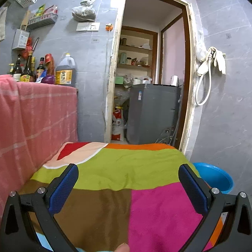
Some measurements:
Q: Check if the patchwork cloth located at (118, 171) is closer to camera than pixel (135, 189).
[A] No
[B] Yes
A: [A]
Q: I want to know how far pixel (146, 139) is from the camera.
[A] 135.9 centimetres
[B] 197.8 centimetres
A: [A]
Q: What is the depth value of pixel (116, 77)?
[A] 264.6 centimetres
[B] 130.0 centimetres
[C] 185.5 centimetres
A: [C]
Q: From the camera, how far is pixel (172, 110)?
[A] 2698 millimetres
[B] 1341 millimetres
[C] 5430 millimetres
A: [B]
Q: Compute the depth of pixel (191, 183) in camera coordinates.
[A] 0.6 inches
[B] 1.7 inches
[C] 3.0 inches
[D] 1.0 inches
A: [C]
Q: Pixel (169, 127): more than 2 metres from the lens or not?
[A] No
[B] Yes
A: [A]
